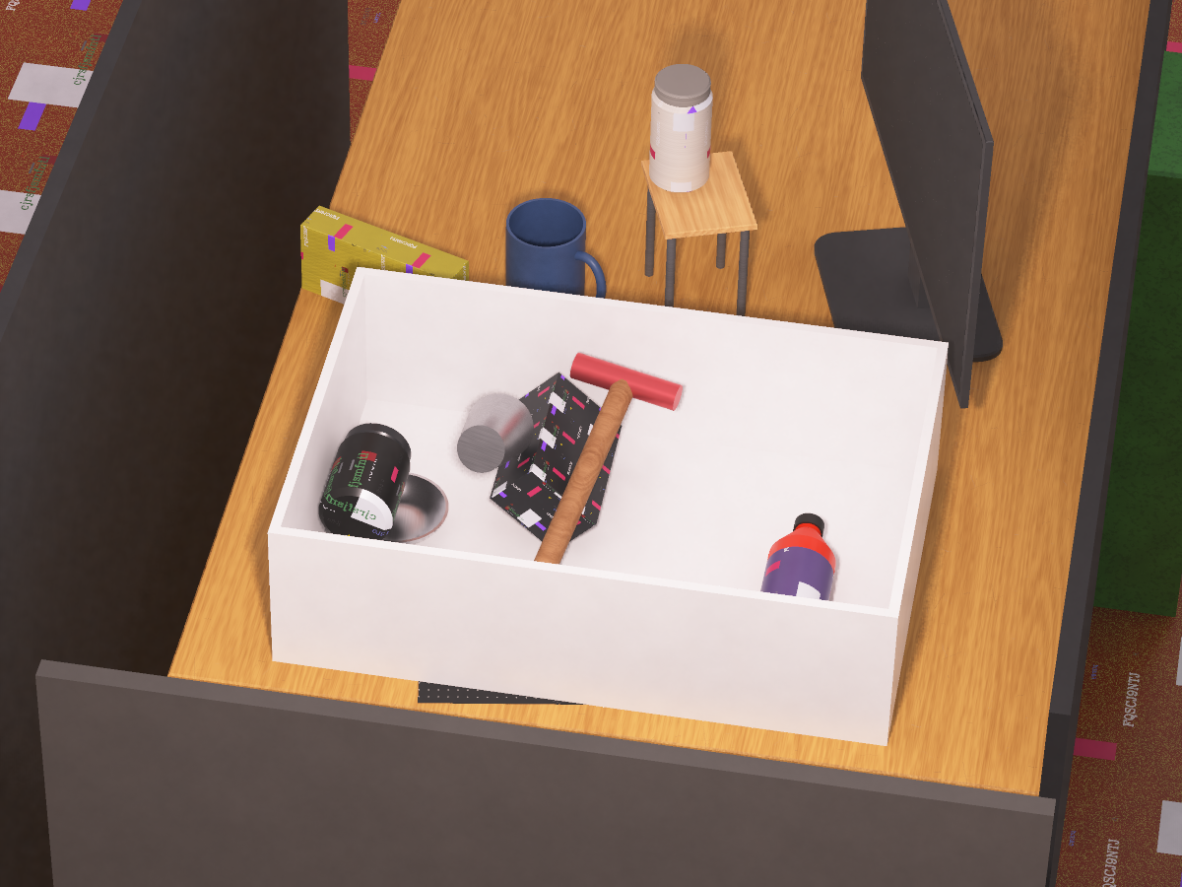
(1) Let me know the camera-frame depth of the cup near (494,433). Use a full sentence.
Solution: The depth of the cup near (494,433) is 4.49m.
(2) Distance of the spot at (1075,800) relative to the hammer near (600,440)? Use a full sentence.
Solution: The spot at (1075,800) lies at a distance from the hammer near (600,440) of about 1.30m.
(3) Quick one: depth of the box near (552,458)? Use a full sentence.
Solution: The z-distance from the camera to the box near (552,458) is 4.59m.
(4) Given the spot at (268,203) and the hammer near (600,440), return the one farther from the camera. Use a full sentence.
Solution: Out of the spot at (268,203) and the hammer near (600,440), the one further from the camera is the spot at (268,203).
